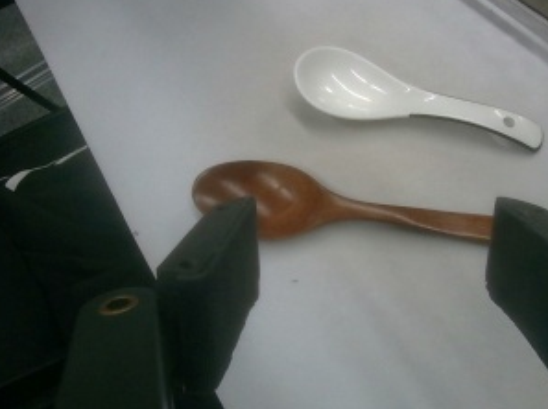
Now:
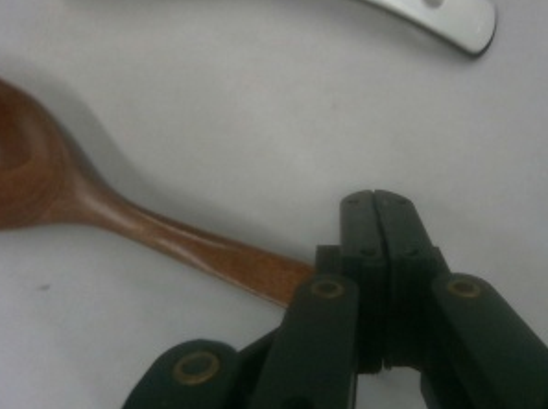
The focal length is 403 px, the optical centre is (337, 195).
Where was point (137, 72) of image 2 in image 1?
[348, 164]
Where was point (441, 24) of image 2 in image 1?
[514, 135]
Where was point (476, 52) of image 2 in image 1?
[534, 148]
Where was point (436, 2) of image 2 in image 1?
[511, 125]
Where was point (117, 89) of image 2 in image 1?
[336, 172]
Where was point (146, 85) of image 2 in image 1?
[353, 170]
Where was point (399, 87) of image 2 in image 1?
[494, 168]
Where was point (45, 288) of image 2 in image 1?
[292, 281]
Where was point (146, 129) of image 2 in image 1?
[353, 192]
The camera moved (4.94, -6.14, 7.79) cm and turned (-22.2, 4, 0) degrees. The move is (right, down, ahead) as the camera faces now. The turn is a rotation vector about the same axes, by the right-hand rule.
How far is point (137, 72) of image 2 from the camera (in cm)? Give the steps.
In image 1: (348, 164)
Lens distortion: small
Corrected for the turn = (348, 164) rotated by (22.2, -4, 0) degrees = (319, -7)
Shift in x = 319 - 137 = 182 px
Pixels from centre = 319 - 337 = -18 px
Depth = (focal length * move right - pixels from centre * move ahead) / shift = (403 * 4.94 - (-18) * 7.79) / 182 = (1990.82 - (-140.22)) / 182 = 2131.04 / 182 = 11.7 cm
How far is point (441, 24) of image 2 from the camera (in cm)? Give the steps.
In image 1: (514, 135)
Lens distortion: small
Corrected for the turn = (514, 135) rotated by (22.2, -4, 0) degrees = (504, -39)
Shift in x = 504 - 441 = 63 px
Pixels from centre = 504 - 337 = 167 px
Depth = (focal length * move right - pixels from centre * move ahead) / shift = (403 * 4.94 - 167 * 7.79) / 63 = (1990.82 - 1300.93) / 63 = 689.89 / 63 = 11.0 cm
